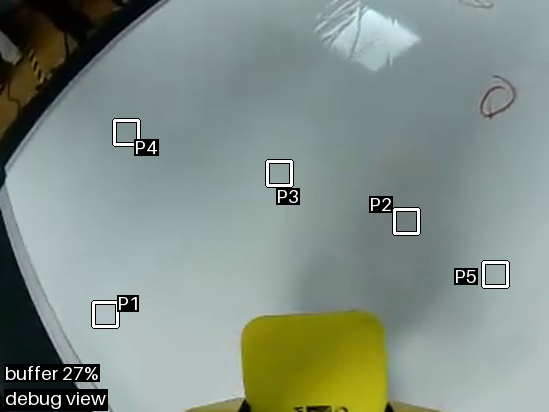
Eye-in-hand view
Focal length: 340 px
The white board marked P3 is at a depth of 20.8 cm.
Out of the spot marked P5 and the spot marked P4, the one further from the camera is the spot marked P4.
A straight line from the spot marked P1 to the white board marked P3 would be 15.4 cm long.
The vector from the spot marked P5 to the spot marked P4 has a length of 27.7 cm.
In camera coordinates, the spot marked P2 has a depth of 18.3 cm.
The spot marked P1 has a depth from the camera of 21.0 cm.
